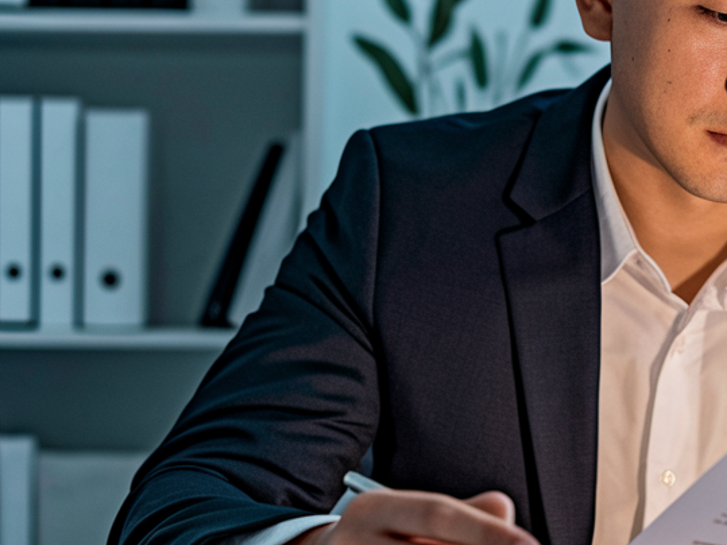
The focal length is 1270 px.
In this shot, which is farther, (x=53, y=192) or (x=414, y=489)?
(x=53, y=192)

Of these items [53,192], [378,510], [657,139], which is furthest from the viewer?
[53,192]

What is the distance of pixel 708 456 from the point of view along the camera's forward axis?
1204 mm

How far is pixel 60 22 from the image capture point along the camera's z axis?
6.98ft

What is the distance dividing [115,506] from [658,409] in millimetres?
1197

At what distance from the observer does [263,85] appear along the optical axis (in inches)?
95.3

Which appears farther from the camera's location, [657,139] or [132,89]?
[132,89]

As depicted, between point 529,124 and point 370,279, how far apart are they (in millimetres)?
256

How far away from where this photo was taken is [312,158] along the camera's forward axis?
6.86ft

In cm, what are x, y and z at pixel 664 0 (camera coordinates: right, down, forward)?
(27, -24, 110)

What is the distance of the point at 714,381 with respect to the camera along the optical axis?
122cm

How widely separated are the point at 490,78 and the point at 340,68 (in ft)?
0.98

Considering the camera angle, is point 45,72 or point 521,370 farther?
point 45,72

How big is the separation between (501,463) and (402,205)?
272 millimetres

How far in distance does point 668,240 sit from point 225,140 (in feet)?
4.28

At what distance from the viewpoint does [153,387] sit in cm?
246

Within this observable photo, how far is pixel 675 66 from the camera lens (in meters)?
1.09

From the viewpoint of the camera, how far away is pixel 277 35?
2.16m

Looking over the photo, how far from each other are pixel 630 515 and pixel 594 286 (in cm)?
23

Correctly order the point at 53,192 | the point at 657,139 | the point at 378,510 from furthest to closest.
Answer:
the point at 53,192
the point at 657,139
the point at 378,510

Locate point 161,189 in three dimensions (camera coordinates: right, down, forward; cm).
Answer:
(-37, -15, 244)

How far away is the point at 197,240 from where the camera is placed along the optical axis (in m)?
2.44

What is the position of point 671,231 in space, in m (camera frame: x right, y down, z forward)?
(0.32, -0.04, 1.28)
